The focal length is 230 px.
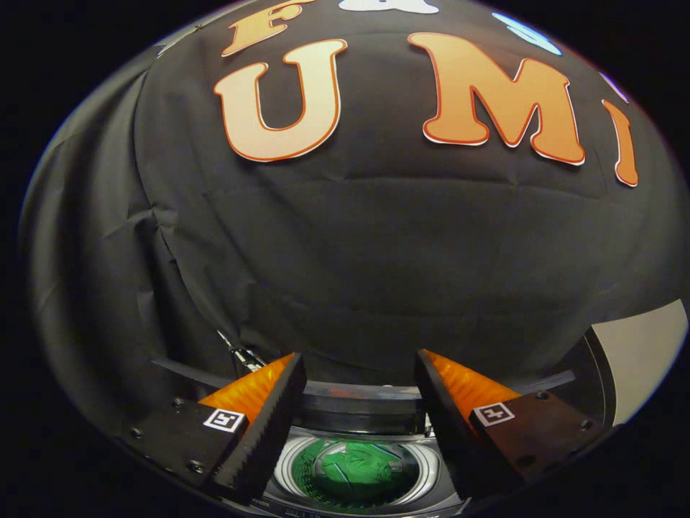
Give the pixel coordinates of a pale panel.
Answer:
(642, 353)

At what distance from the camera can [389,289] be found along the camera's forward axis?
1.773 ft

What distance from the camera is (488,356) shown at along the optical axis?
596mm

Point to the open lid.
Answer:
[359,399]

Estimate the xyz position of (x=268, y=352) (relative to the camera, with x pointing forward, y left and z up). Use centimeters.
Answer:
(78.9, 30.0, -41.0)

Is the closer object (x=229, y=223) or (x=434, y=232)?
(x=434, y=232)

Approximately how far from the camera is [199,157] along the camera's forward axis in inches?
17.38

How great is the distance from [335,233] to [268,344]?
58.8 cm

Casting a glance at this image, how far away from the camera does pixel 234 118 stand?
1.219 feet

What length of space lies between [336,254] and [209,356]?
635 mm

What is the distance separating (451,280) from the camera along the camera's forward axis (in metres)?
0.485

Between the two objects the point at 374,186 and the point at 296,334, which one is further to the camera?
the point at 296,334

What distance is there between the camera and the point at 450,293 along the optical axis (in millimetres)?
503

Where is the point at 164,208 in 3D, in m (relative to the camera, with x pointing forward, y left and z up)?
(0.454, 0.476, 0.154)

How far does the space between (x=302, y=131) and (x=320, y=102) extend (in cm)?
7.6

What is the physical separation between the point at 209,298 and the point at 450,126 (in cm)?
77.6

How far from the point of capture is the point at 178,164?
429mm

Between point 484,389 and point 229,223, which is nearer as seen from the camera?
point 484,389

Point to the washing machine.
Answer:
[359,503]

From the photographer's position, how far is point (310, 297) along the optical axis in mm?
622
